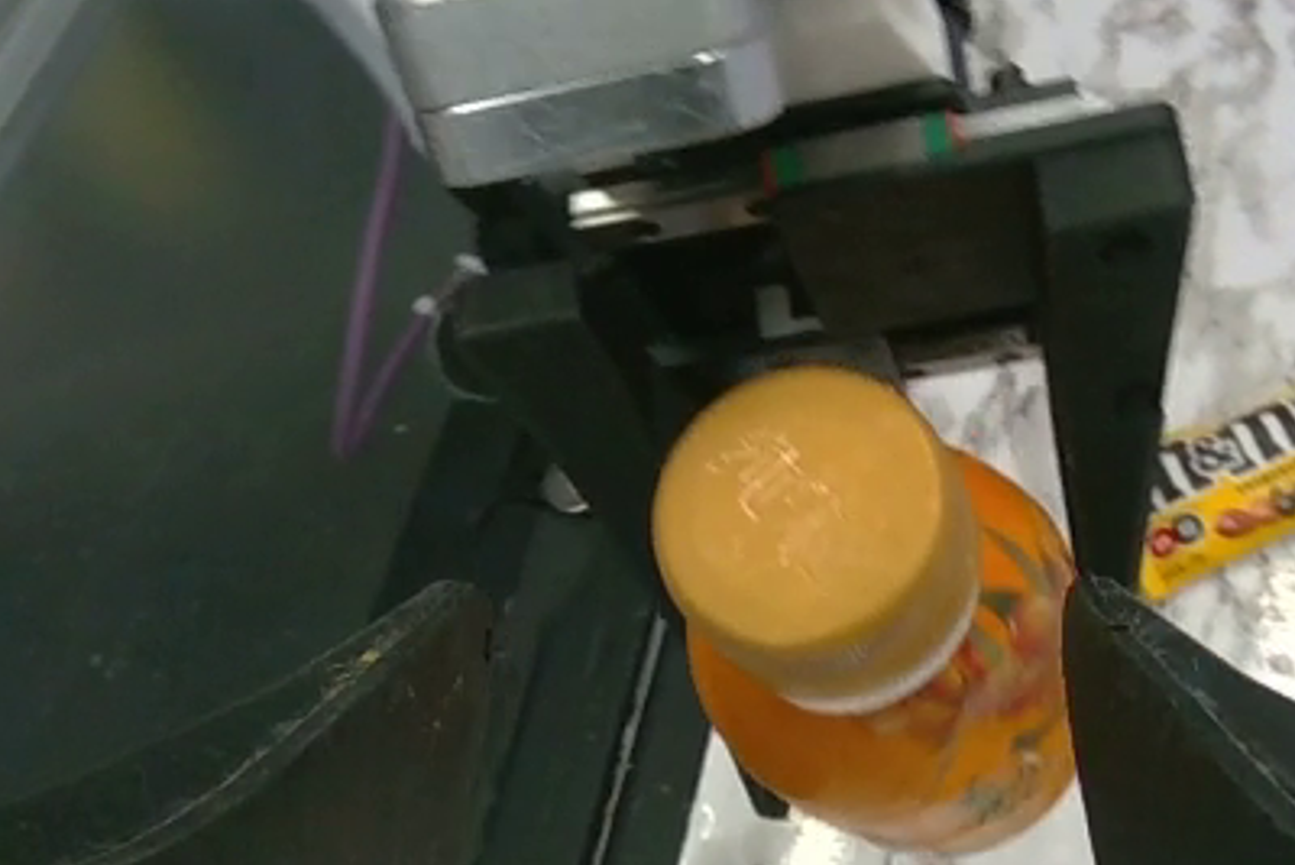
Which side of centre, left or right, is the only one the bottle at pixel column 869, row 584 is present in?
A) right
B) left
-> A
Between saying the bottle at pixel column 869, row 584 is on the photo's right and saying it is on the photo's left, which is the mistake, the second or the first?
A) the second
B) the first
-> A
